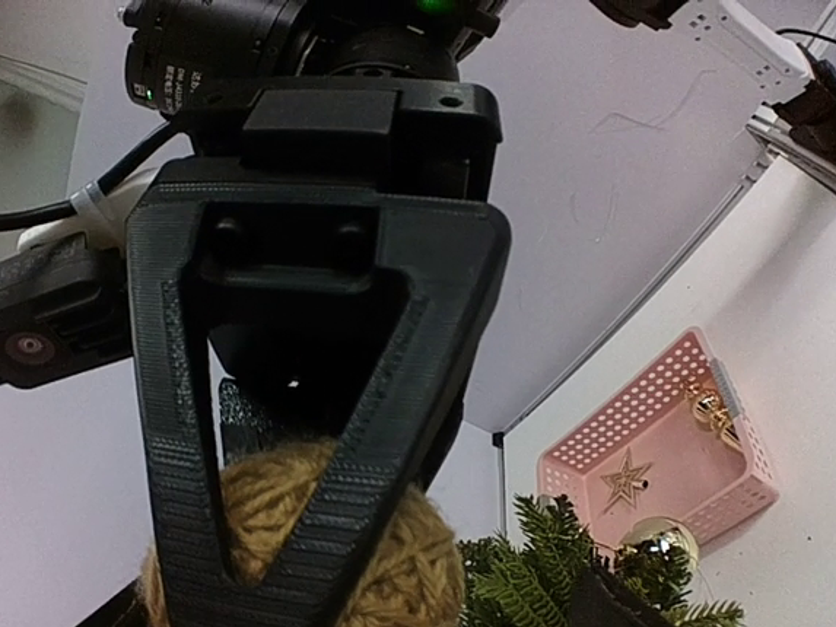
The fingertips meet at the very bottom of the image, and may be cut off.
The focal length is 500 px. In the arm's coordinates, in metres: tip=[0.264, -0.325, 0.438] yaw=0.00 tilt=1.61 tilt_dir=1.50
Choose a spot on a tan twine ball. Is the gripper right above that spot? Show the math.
Tan twine ball: pixel (416, 576)
Spot straight below the gripper: right of the picture
Offset right in the picture: about 0.025 m (as if seen from straight overhead; perspective puts the point's pixel left of the landing spot)
Offset up in the picture: about -0.017 m
Picture right, in the arm's axes = (cos(yaw), sin(yaw)) = (cos(0.00), sin(0.00)) = (1.000, 0.000)
Picture up, in the arm's axes = (-sin(yaw), cos(yaw)) = (0.000, 1.000)
Move = offset right * picture right + offset up * picture up = 0.025 * (1.000, 0.000) + (-0.017) * (0.000, 1.000) = (0.025, -0.017) m
New position = tip + move = (0.264, -0.325) + (0.025, -0.017) = (0.289, -0.342) m
Length of the move = sqrt(0.025^2 + (-0.017)^2) = 0.030 m
Lined up (within 0.02 m)? 0.030 >= 0.02, so no
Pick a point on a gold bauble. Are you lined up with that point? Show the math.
Gold bauble: pixel (657, 543)
Spot straight below the gripper: right of the picture
Offset right in the picture: about -0.027 m
Offset up in the picture: about 0.124 m
Picture right, in the arm's axes = (cos(yaw), sin(yaw)) = (cos(0.00), sin(0.00)) = (1.000, 0.000)
Picture up, in the arm's axes = (-sin(yaw), cos(yaw)) = (0.000, 1.000)
Move = offset right * picture right + offset up * picture up = -0.027 * (1.000, 0.000) + 0.124 * (0.000, 1.000) = (-0.027, 0.124) m
New position = tip + move = (0.264, -0.325) + (-0.027, 0.124) = (0.237, -0.201) m
Length of the move = sqrt((-0.027)^2 + 0.124^2) = 0.127 m
Lined up (within 0.02 m)? 0.127 >= 0.02, so no
